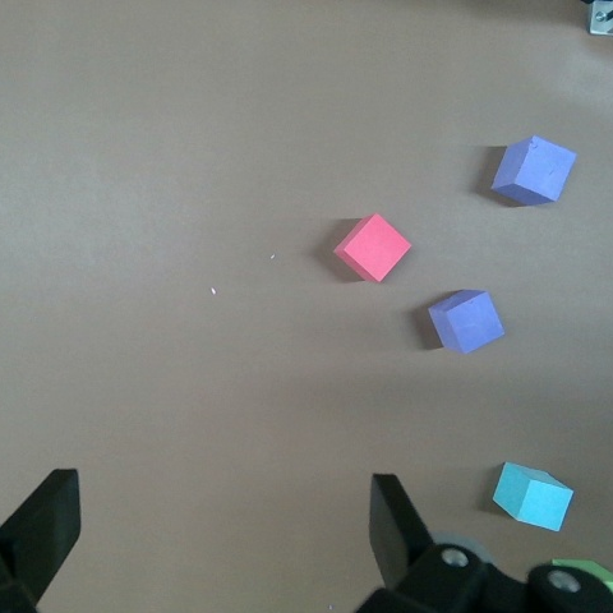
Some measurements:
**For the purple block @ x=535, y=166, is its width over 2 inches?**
Yes.

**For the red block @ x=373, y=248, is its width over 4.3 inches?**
No.

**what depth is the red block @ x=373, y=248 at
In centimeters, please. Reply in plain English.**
The red block @ x=373, y=248 is at a depth of 59.8 centimeters.

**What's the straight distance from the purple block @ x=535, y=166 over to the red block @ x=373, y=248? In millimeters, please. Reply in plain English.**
The distance of the purple block @ x=535, y=166 from the red block @ x=373, y=248 is about 223 millimeters.

